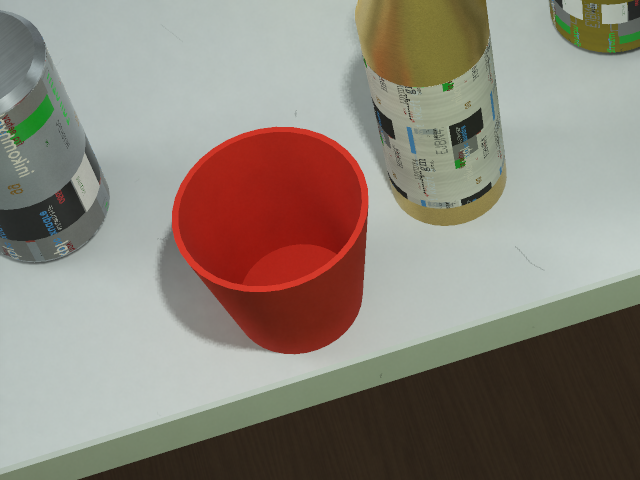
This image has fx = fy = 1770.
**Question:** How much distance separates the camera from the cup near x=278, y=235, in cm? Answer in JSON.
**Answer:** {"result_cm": 85.2}

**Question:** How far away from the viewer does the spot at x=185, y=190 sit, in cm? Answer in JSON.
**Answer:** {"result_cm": 79.6}

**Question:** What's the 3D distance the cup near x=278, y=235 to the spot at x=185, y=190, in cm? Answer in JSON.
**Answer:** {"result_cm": 7.3}

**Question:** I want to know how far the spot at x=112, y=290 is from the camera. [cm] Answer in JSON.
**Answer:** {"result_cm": 86.5}

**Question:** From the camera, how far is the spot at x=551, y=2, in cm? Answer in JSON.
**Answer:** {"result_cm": 89.4}

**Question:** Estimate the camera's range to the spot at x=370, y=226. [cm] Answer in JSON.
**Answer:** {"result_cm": 86.2}

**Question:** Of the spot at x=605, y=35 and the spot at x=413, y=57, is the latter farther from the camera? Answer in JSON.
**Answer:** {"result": false}

